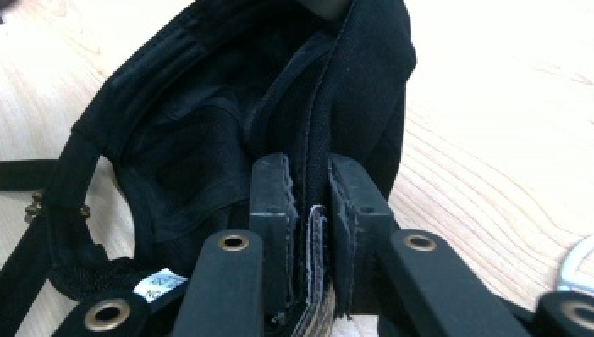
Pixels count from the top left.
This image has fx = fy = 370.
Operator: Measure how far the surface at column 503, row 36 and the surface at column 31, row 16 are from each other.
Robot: 43.5 cm
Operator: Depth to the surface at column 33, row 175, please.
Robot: 20.0 cm
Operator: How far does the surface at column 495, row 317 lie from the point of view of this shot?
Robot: 5.3 cm
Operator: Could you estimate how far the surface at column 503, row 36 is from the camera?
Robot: 34.5 cm
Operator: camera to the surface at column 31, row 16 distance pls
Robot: 31.8 cm
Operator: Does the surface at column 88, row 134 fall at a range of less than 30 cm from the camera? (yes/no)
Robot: yes
